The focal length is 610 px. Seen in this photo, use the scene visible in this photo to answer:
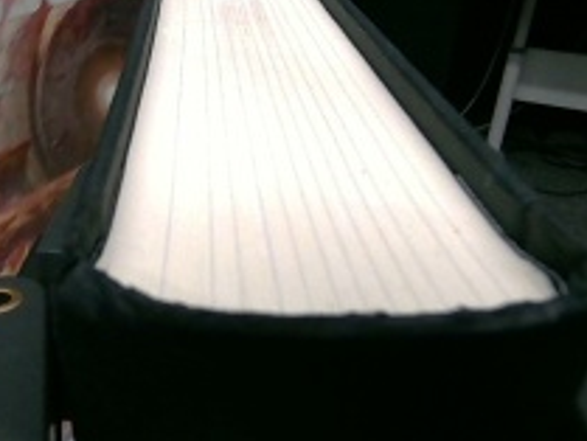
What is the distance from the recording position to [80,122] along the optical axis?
274 mm

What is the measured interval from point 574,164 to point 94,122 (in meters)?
1.97

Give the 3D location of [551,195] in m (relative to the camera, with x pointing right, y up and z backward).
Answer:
(0.718, 0.075, -1.850)

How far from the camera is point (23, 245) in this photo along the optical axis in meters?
0.26

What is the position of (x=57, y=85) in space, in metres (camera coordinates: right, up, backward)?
(-0.106, 0.060, -0.259)

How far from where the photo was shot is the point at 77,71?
0.875 ft

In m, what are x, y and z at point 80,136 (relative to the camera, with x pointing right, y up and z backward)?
(-0.101, 0.040, -0.276)

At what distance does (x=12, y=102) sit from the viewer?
0.787ft

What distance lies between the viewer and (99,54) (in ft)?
0.91

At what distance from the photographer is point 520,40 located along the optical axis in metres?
1.66

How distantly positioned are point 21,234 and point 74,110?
0.06m

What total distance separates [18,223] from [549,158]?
2.00 metres

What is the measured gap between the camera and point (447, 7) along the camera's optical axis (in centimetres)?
154.0

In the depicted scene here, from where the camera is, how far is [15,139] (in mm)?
245

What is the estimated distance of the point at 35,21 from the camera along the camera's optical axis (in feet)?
0.79
